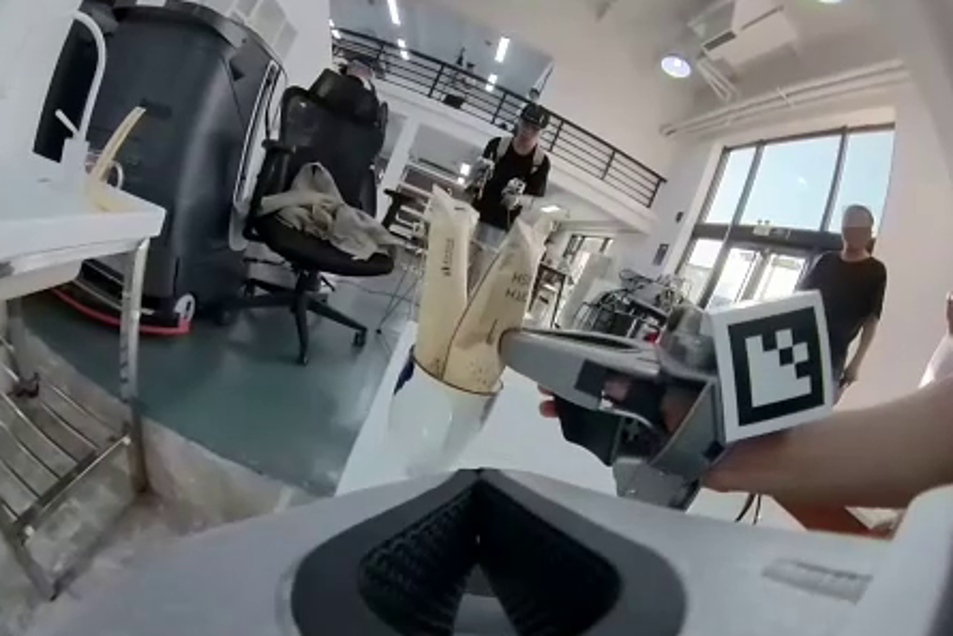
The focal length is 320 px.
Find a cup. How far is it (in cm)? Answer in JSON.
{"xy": [433, 418], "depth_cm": 21.5}
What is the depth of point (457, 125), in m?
5.354
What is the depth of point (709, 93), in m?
4.820
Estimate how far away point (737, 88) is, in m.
4.101
